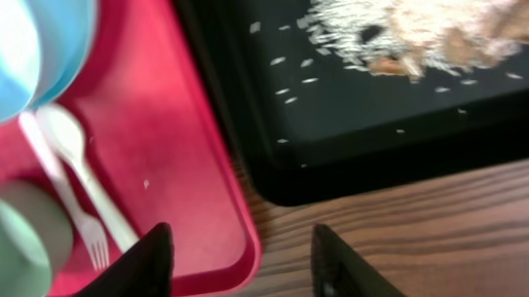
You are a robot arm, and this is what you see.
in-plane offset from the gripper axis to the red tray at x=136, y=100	Left: 8 cm and down: 3 cm.
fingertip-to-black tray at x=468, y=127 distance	20 cm.
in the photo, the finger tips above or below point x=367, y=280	Above.
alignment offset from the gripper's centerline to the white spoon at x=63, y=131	Left: 15 cm and down: 5 cm.
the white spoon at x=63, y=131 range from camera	28 cm.
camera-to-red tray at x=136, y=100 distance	27 cm.
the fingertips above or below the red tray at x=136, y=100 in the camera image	Below.
